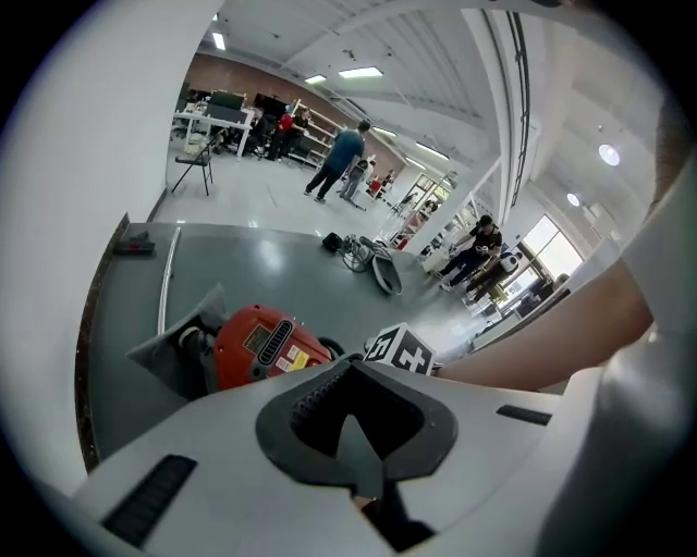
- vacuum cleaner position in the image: (261, 342)
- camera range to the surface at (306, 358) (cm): 34
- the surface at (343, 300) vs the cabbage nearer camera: no cabbage in view
